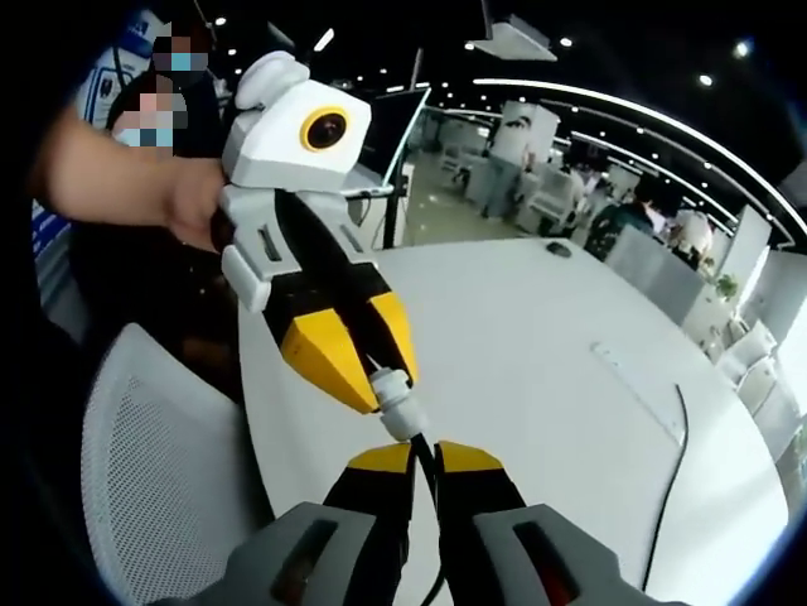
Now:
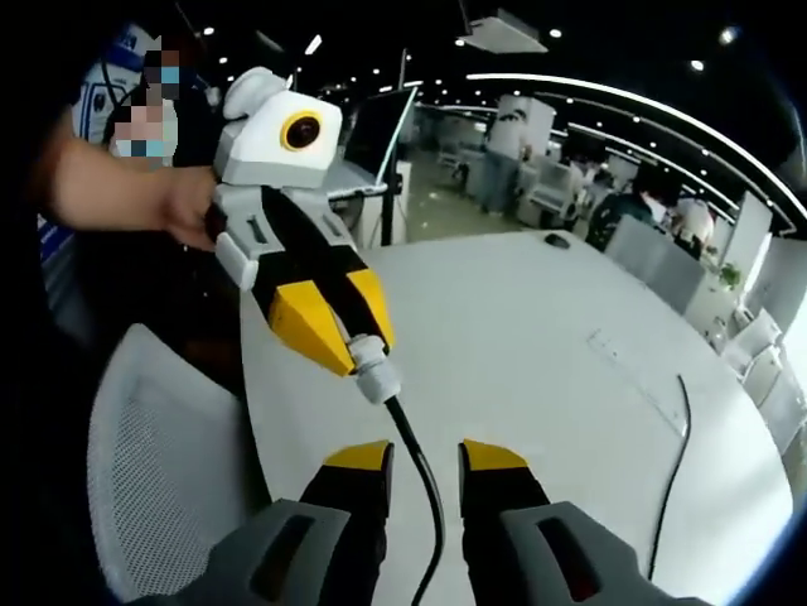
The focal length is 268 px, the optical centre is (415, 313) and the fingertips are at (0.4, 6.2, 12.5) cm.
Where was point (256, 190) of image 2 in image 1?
[269, 193]
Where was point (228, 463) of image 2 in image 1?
[227, 472]
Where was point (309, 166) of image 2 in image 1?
[330, 168]
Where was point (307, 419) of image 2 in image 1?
[309, 428]
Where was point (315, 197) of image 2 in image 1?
[334, 203]
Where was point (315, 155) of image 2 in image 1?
[338, 157]
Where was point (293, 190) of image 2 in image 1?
[309, 194]
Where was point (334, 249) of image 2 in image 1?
[355, 268]
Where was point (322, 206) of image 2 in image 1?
[340, 214]
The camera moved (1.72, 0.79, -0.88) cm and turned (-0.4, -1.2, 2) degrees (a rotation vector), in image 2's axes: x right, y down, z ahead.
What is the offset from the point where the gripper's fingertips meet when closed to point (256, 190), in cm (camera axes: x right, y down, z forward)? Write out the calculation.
In image 1: (269, 193)
Lens distortion: too large to triangulate
Estimated depth ≈ 13.1 cm
Right of the camera ≈ -9.9 cm
Down from the camera ≈ -7.6 cm
Offset = (right, down, depth) - fingertips = (-9.9, -7.6, 13.1) - (0.4, 6.2, 12.5) = (-10.3, -13.8, 0.6) cm
Between the fingers? no
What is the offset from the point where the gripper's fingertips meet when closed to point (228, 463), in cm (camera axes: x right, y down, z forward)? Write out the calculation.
In image 1: (227, 472)
Lens distortion: too large to triangulate
Estimated depth ≈ 21.1 cm
Right of the camera ≈ -21.2 cm
Down from the camera ≈ 17.1 cm
Offset = (right, down, depth) - fingertips = (-21.2, 17.1, 21.1) - (0.4, 6.2, 12.5) = (-21.6, 10.9, 8.6) cm
Between the fingers? no
